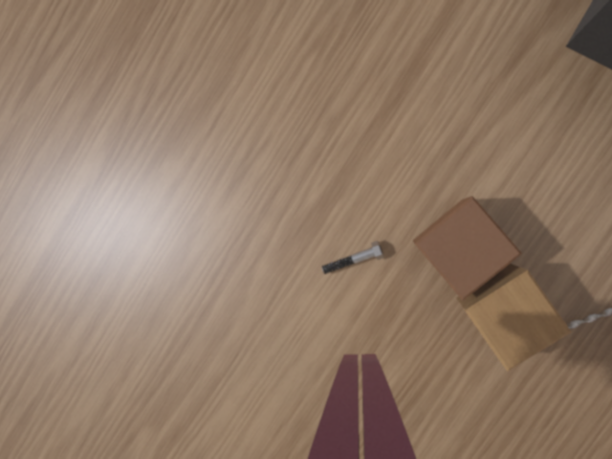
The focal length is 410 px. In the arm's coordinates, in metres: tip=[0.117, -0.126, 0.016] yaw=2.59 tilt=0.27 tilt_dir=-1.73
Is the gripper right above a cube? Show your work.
Cube: at (467, 247)
Where the gripper would land: (377, 299)
Error right in the image ≈ 0.046 m
Error up in the image ≈ 0.033 m
Image right, in the arm's axes = (cos(yaw), sin(yaw)) = (cos(2.59), sin(2.59)) = (-0.852, 0.524)
Image up, in the arm's axes = (-sin(yaw), cos(yaw)) = (-0.524, -0.852)
Move = error right × image right + error up × image up = 0.046 × (-0.852, 0.524) + 0.033 × (-0.524, -0.852) = (-0.056, -0.004) m
Goal = tip + move = (0.117, -0.126) + (-0.056, -0.004) = (0.061, -0.130) m
Length of the move = √((-0.056)² + (-0.004)²) = 0.056 m
Lined up (within 0.02 m)? 0.056 ≥ 0.02, so no
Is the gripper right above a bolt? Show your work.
Bolt: at (355, 258)
Where the gripper would land: (377, 299)
Error right in the image ≈ -0.012 m
Error up in the image ≈ 0.025 m
Image right, in the arm's axes = (cos(yaw), sin(yaw)) = (cos(2.59), sin(2.59)) = (-0.852, 0.524)
Image up, in the arm's axes = (-sin(yaw), cos(yaw)) = (-0.524, -0.852)
Move = error right × image right + error up × image up = -0.012 × (-0.852, 0.524) + 0.025 × (-0.524, -0.852) = (-0.003, -0.028) m
Goal = tip + move = (0.117, -0.126) + (-0.003, -0.028) = (0.114, -0.154) m
Length of the move = √((-0.003)² + (-0.028)²) = 0.028 m
Lined up (within 0.02 m)? 0.028 ≥ 0.02, so no
